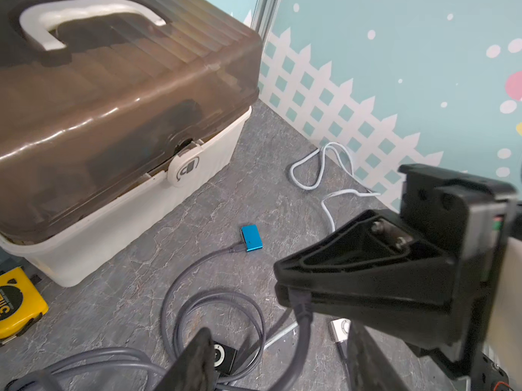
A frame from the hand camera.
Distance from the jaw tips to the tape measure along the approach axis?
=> Around 4.8 in to go.
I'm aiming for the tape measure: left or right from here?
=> For the tape measure, it's left.
